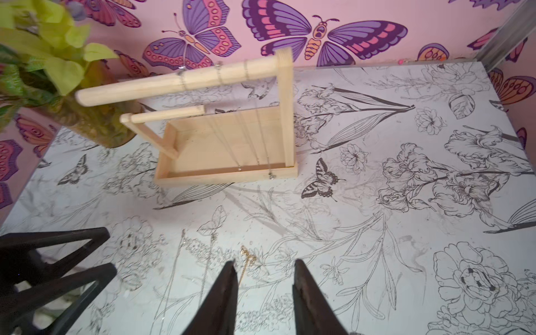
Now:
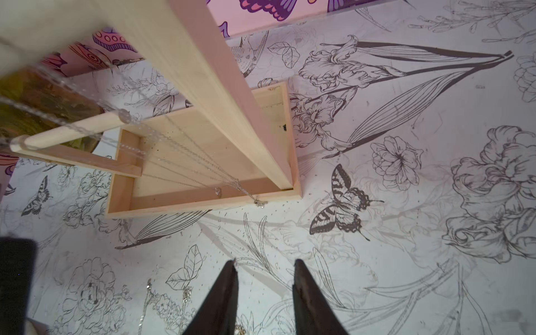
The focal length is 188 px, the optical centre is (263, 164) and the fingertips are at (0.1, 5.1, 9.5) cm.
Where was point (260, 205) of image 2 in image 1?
[271, 177]
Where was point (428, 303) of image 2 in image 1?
[367, 234]
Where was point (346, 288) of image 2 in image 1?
[322, 228]
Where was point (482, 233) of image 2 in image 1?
[396, 197]
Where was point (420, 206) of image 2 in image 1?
[365, 182]
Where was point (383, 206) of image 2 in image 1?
[345, 182]
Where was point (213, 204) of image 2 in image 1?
[241, 174]
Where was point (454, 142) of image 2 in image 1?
[384, 149]
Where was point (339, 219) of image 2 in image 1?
[319, 189]
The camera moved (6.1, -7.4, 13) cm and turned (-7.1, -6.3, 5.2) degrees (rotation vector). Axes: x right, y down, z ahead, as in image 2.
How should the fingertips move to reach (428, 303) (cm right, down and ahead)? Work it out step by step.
Match in image 1: (367, 234)
Lens distortion: small
Without the rotation = (367, 234) rotated by (7.1, 6.3, -5.2) degrees = (397, 202)
Shift in y = 202 − 303 = -101 px
Pixels from centre = 202 − 164 = 38 px
Depth = (focal length × move down − pixels from centre × move ahead) ÷ shift = (188 × (-7.4) − 38 × 13) ÷ (-101) = (-1391.2 − 494) ÷ (-101) = -1885.2 ÷ (-101) = 18.7 cm
Right of the camera ≈ 16.5 cm
Down from the camera ≈ 12.9 cm
From the fingertips = (right, down, depth) − fingertips = (16.5, 12.9, 18.7) − (0.1, 5.1, 9.5) = (16.4, 7.8, 9.2) cm
Between the fingers? no
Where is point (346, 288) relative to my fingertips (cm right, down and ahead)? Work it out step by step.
Match in image 1: (322, 228)
Lens distortion: small
Without the rotation = (322, 228) rotated by (7.1, 6.3, -5.2) degrees = (348, 199)
Shift in y = 199 − 288 = -89 px
Pixels from centre = 199 − 164 = 35 px
Depth = (focal length × move down − pixels from centre × move ahead) ÷ shift = (188 × (-7.4) − 35 × 13) ÷ (-89) = (-1391.2 − 455) ÷ (-89) = -1846.2 ÷ (-89) = 20.7 cm
Right of the camera ≈ 9.2 cm
Down from the camera ≈ 12.7 cm
From the fingertips = (right, down, depth) − fingertips = (9.2, 12.7, 20.7) − (0.1, 5.1, 9.5) = (9.1, 7.6, 11.2) cm
Between the fingers? no
